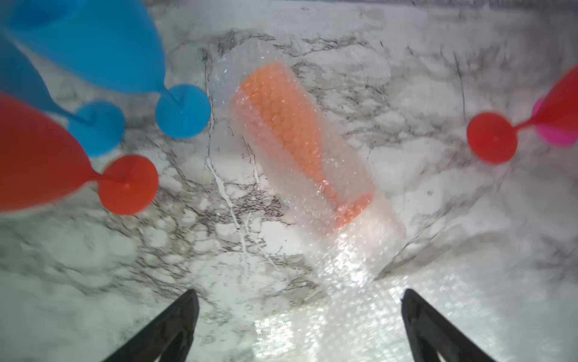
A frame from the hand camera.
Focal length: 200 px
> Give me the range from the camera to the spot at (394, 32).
Seen from the camera, the spot at (394, 32) lies at a depth of 0.302 m.
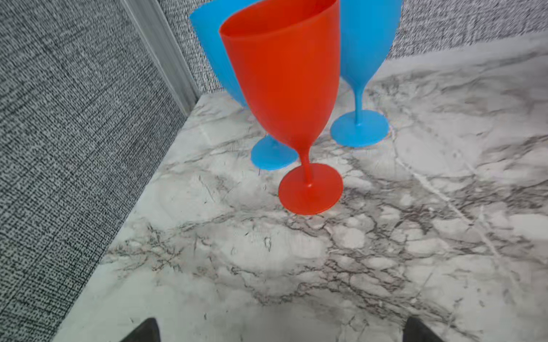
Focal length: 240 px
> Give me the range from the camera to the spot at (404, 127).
Seen from the camera, the spot at (404, 127) lies at a depth of 0.309 m.
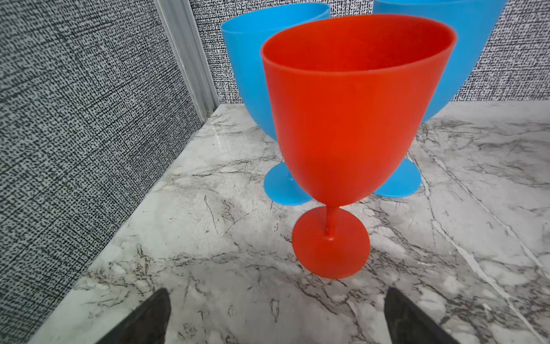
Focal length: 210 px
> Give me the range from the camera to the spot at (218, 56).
Seen from the camera, the spot at (218, 56) lies at a depth of 0.426 m.
